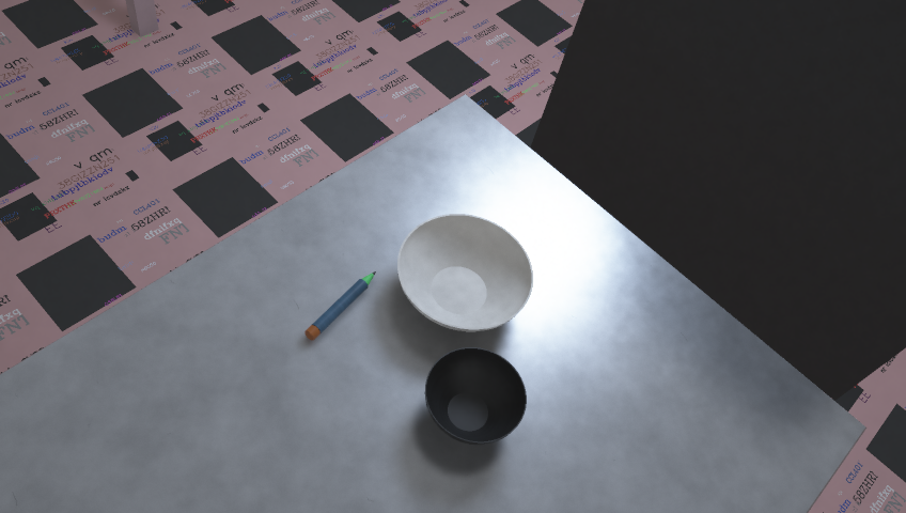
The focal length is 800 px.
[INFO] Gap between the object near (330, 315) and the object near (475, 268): 3.7 cm
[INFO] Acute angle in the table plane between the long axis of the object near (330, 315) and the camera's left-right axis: 54°
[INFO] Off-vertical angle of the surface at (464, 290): 90°
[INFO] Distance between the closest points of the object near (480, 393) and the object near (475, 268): 2.1 cm
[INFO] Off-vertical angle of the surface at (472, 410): 90°
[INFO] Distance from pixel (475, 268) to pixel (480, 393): 16.1 cm
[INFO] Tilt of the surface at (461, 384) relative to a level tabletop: 43°
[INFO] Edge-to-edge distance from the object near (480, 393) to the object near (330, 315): 12.8 cm
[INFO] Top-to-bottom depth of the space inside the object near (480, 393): 4.5 cm
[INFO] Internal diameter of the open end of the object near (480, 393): 10.2 cm
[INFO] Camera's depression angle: 54°
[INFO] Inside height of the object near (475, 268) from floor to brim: 4.5 cm
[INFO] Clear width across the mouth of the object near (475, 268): 15.0 cm
